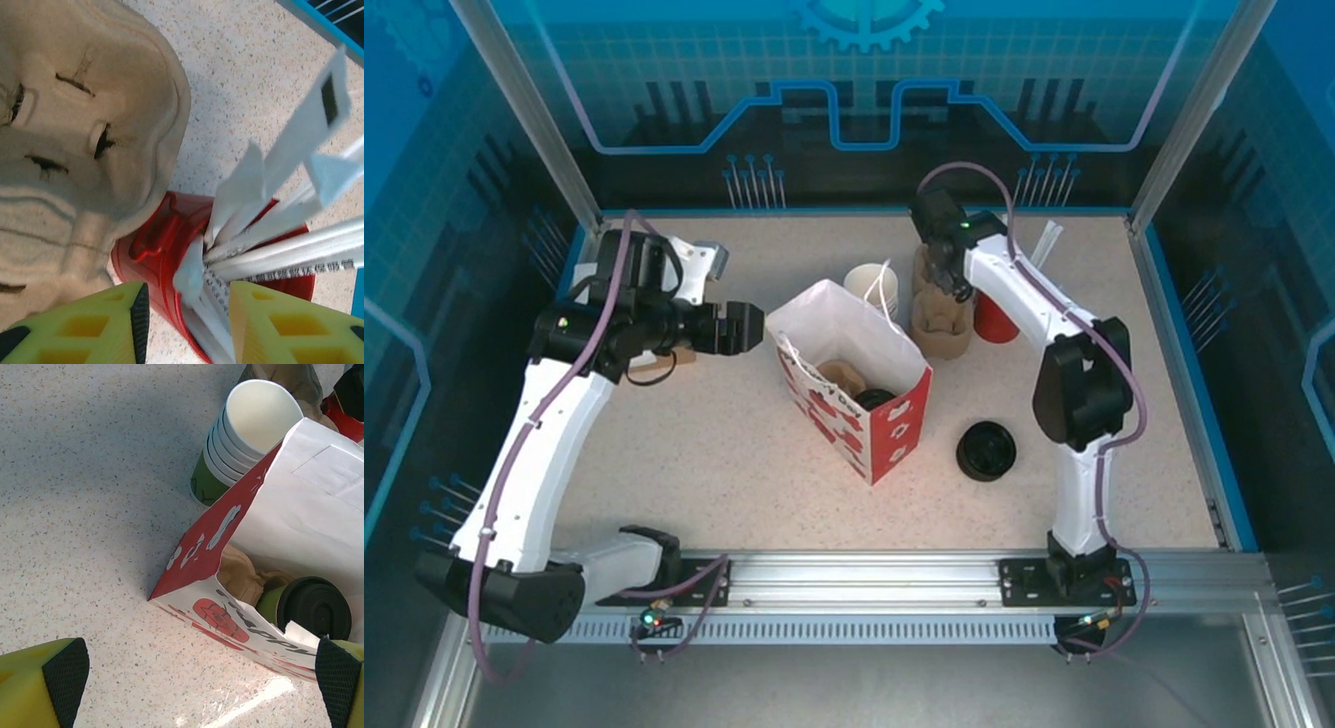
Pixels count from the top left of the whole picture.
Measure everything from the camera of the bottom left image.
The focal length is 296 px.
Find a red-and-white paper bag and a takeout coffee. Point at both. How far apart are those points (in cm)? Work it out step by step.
Red-and-white paper bag: pixel (350, 508), depth ≈ 23.7 cm
Takeout coffee: pixel (311, 606), depth ≈ 30.4 cm
Gap across the image ≈ 9.3 cm
Depth gap = 30.4 − 23.7 = 6.7 cm
Distance = √(gap across the image² + depth gap²) = √(9.3² + 6.7²) = 11.5 cm
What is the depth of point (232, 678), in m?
0.39
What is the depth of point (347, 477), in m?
0.21
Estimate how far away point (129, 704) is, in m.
0.34
